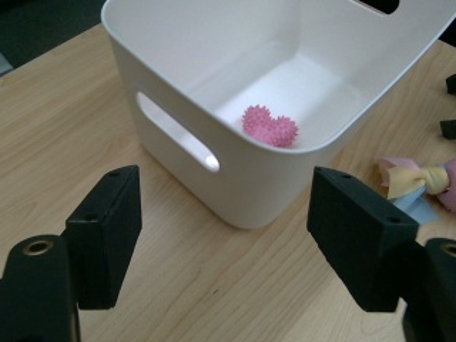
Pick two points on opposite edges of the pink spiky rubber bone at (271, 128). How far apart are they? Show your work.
Physical size ≈ 5.4 cm
Endpoints: (244, 115), (293, 138)
Size in the image = sqrt((293 - 244)^2 + (138 - 115)^2) = 54 px
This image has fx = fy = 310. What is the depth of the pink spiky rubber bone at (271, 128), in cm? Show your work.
Distance from the camera = focal length * physical size / size in the image = 310 * 5.4 / 54 = 31.0 cm
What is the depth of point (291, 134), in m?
0.31
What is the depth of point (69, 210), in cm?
29.3
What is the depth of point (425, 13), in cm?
27.6
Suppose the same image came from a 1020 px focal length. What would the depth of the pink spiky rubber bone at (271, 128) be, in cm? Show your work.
Distance from the camera = focal length * physical size / size in the image = 1020 * 5.4 / 54 = 102.0 cm
